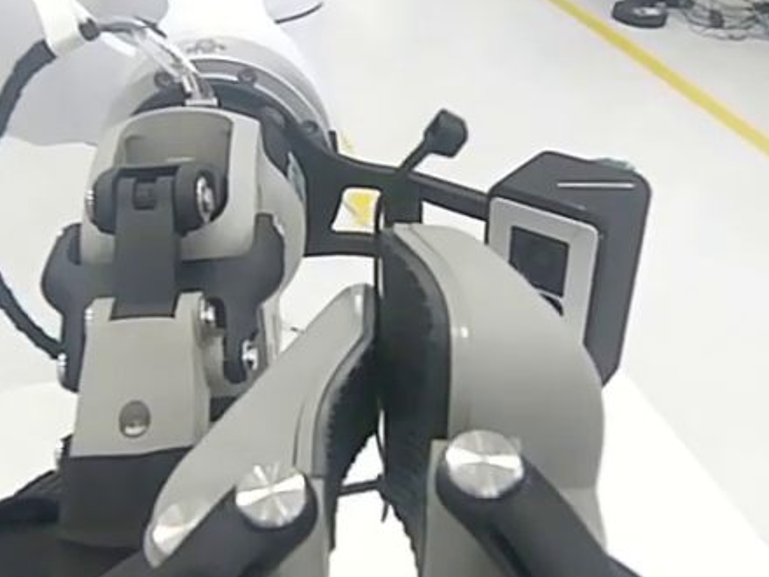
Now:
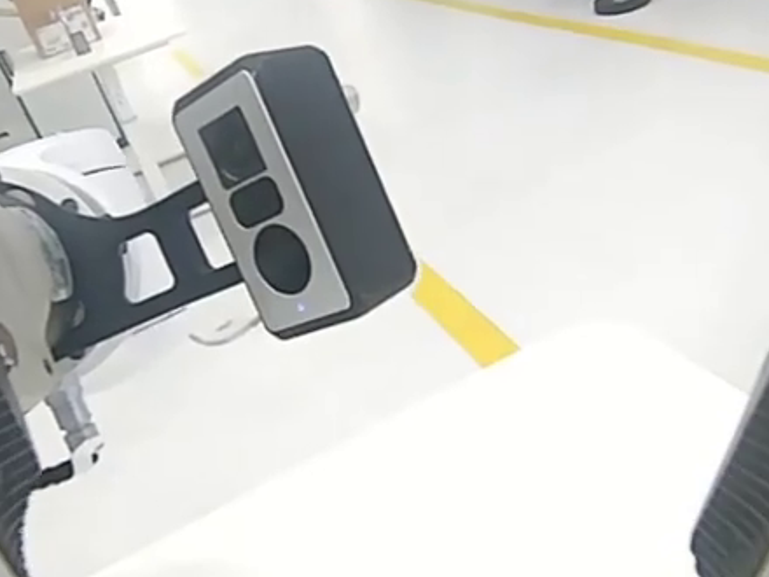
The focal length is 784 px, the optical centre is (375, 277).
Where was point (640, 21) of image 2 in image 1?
[648, 41]
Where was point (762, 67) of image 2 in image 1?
[738, 130]
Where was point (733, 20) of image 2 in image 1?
[729, 74]
